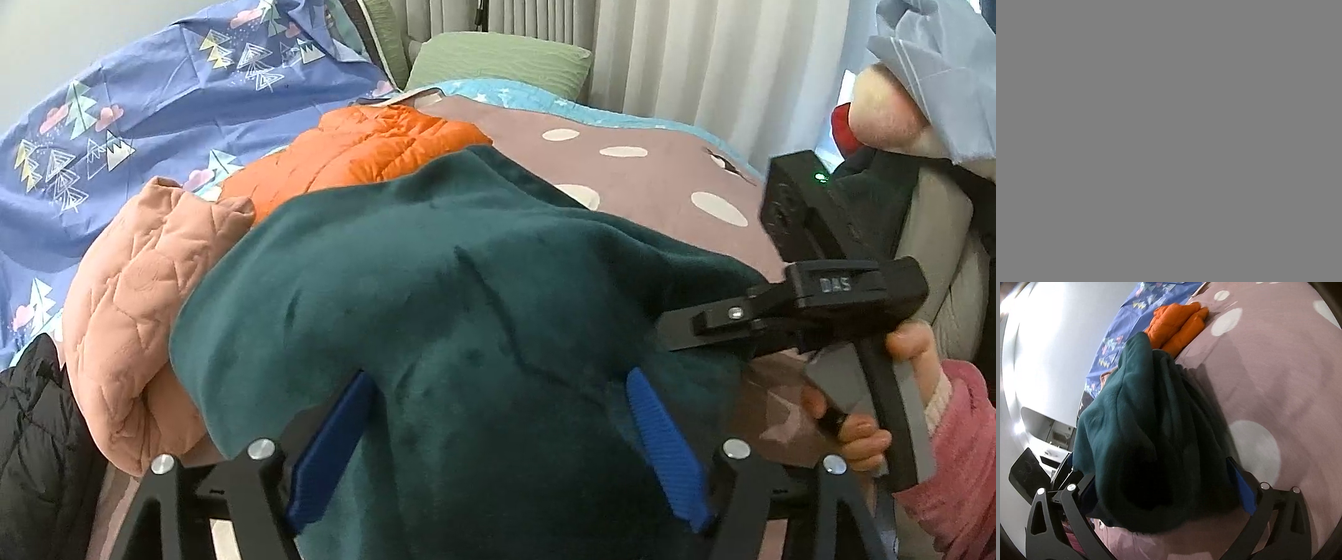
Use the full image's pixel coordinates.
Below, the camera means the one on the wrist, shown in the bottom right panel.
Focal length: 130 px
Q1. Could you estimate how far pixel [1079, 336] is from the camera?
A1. Approximately 909 mm.

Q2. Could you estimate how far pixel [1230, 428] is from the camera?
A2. Approximately 110 mm.

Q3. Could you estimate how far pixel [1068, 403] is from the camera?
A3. Approximately 1451 mm.

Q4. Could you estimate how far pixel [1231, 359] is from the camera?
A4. Approximately 127 mm.

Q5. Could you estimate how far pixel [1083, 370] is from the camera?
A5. Approximately 1179 mm.

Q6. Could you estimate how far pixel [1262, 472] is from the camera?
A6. Approximately 74 mm.

